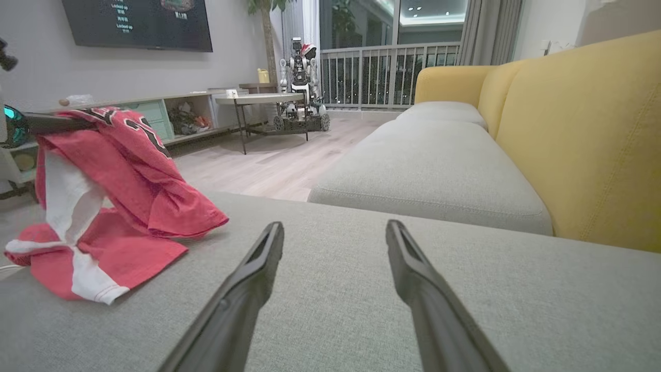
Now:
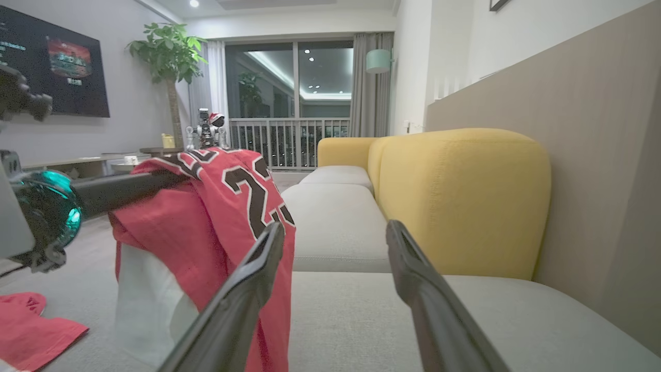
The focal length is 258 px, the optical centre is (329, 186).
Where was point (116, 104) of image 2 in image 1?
[217, 38]
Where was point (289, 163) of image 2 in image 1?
[380, 101]
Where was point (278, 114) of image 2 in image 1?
[372, 45]
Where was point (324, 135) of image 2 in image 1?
[425, 66]
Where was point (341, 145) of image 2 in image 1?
[446, 76]
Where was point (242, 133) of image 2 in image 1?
[333, 66]
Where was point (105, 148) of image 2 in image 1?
[210, 83]
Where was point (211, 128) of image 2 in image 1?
[304, 60]
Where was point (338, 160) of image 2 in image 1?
[441, 94]
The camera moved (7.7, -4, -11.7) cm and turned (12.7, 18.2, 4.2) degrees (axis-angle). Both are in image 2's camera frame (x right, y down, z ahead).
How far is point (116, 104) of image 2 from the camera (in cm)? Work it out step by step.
Same point in image 1: (217, 38)
Lens distortion: too large to triangulate
Depth by eye: about 270.6 cm
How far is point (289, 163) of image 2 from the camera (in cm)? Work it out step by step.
Same point in image 1: (380, 101)
Lens distortion: small
With the camera's turn undone = (380, 101) rotated by (-12.7, -18.2, -4.2) degrees = (293, 161)
Disparity in x = 293 - 289 = 4 px, too small to triangulate
Depth by eye: about 432.0 cm
